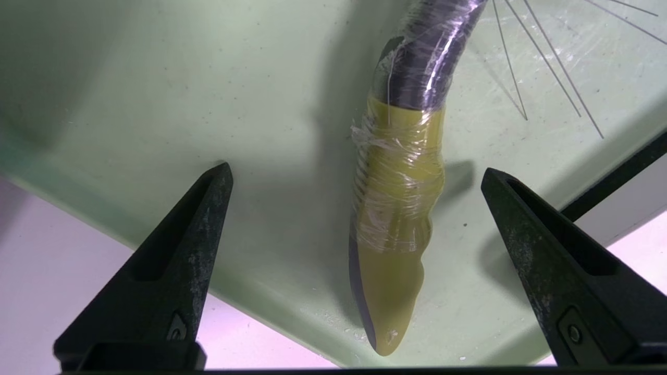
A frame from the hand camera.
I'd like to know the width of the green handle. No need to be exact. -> 3 cm
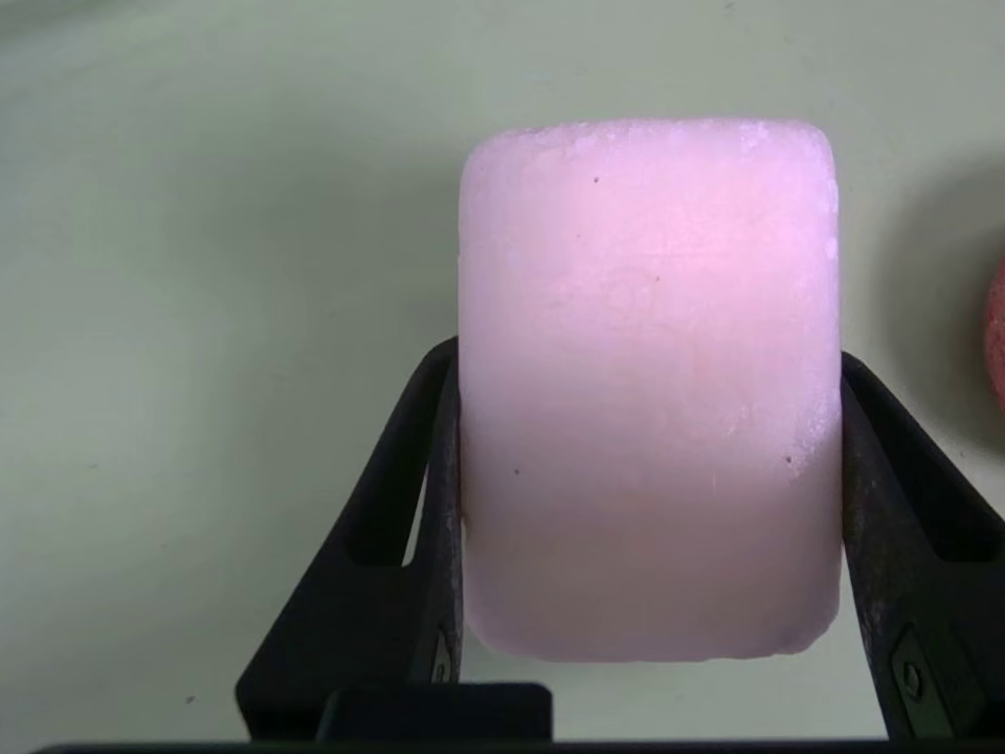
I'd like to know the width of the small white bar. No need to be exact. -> 6 cm
